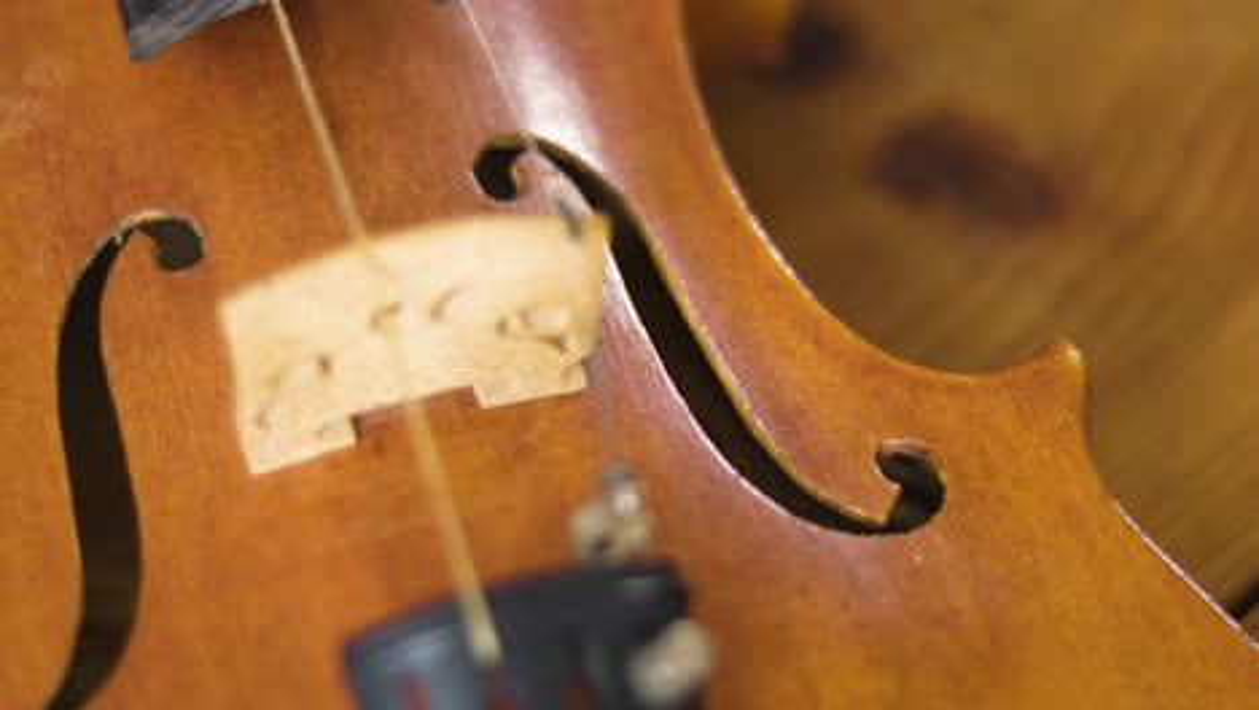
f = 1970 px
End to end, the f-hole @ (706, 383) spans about 6.6 cm.
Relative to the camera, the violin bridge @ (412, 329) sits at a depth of 21.0 cm.
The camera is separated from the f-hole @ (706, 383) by 23.6 cm.
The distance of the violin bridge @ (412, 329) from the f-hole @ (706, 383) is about 4.2 cm.
